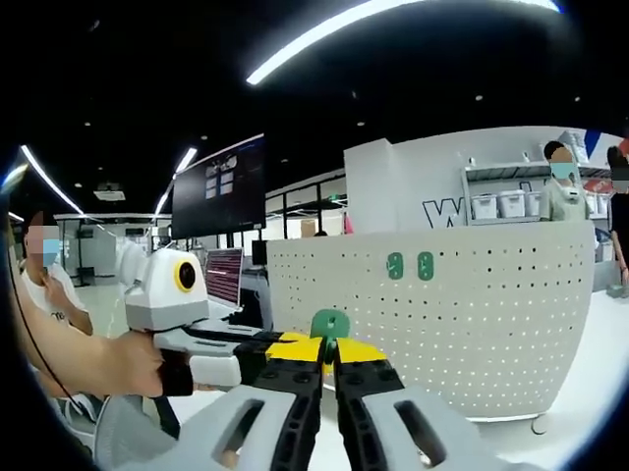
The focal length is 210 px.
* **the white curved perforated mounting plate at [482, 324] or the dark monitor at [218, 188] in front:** The white curved perforated mounting plate
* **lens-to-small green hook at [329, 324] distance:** 0.12 meters
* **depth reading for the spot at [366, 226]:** 2.91 meters
